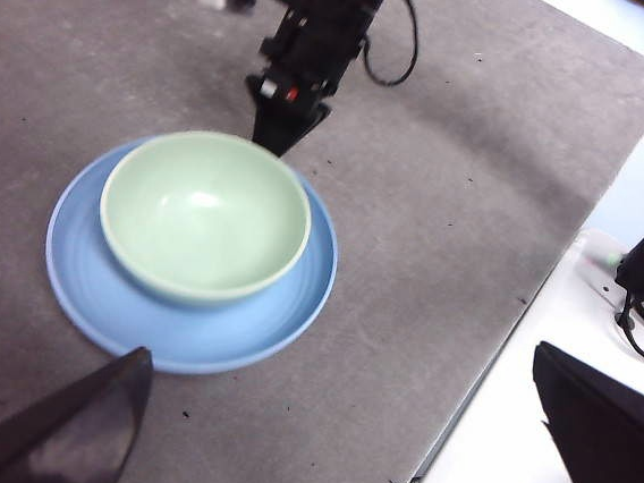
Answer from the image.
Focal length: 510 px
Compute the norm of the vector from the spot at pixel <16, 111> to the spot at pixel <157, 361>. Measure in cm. 33.6cm
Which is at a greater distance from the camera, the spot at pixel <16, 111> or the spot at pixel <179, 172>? the spot at pixel <16, 111>
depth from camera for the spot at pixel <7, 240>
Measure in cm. 44.6cm
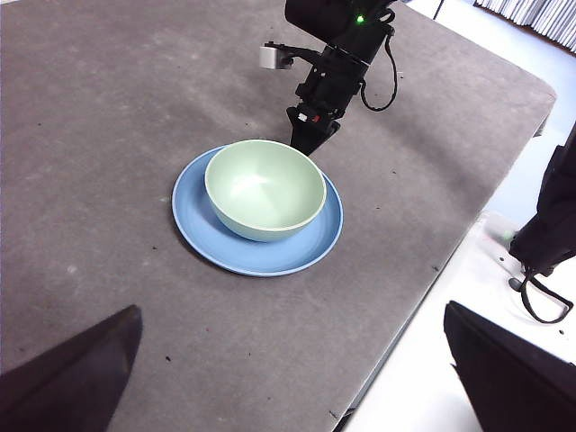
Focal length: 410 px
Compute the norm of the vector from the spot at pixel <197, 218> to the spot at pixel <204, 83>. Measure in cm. 27.3cm
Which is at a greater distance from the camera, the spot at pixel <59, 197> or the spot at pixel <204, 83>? the spot at pixel <204, 83>
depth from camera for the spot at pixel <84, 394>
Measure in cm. 9.4cm
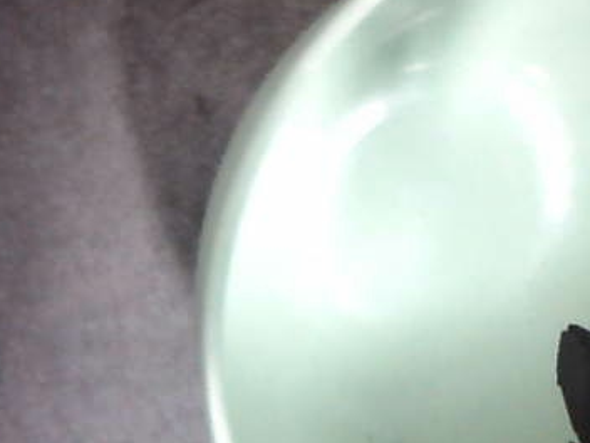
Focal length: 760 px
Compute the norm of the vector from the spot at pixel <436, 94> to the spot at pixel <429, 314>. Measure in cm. 5.3cm
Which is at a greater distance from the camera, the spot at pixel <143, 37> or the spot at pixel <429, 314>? the spot at pixel <429, 314>
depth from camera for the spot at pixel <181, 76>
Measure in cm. 16.1cm
